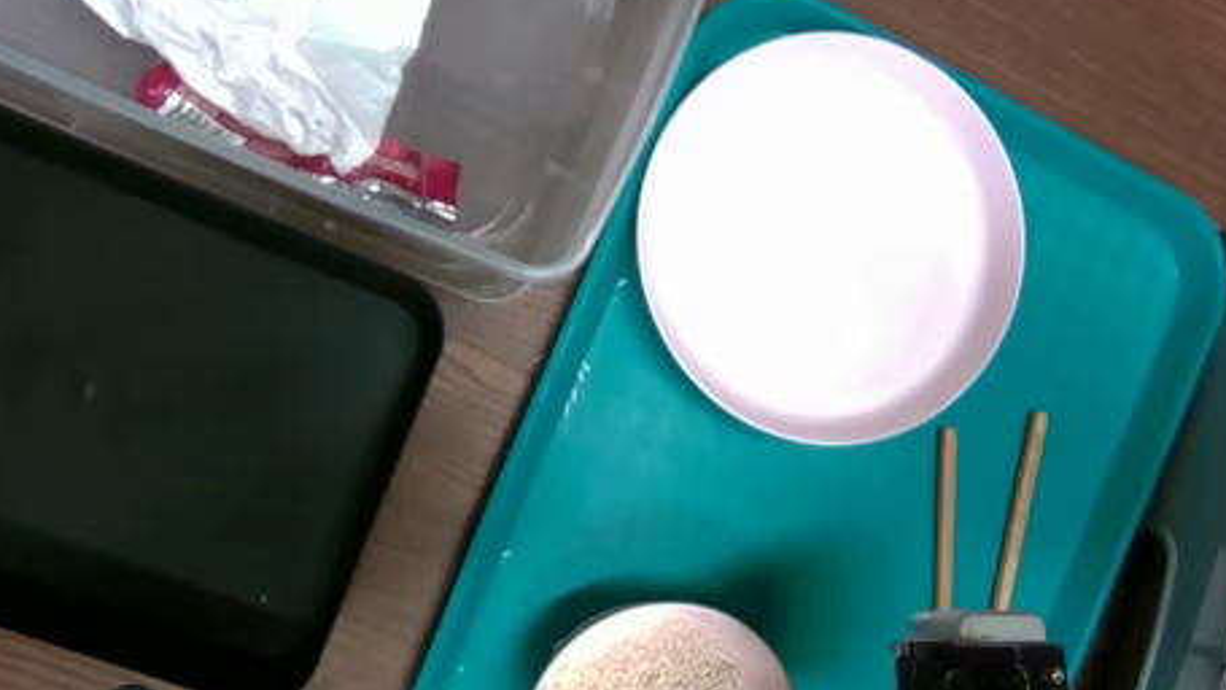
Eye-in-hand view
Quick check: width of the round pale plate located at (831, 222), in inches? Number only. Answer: 7.2
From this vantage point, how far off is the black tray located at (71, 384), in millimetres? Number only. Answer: 368
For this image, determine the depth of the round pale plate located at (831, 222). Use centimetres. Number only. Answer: 41.4
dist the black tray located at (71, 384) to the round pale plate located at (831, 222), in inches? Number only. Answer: 13.6
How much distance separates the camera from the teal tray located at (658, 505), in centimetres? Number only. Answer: 41.1
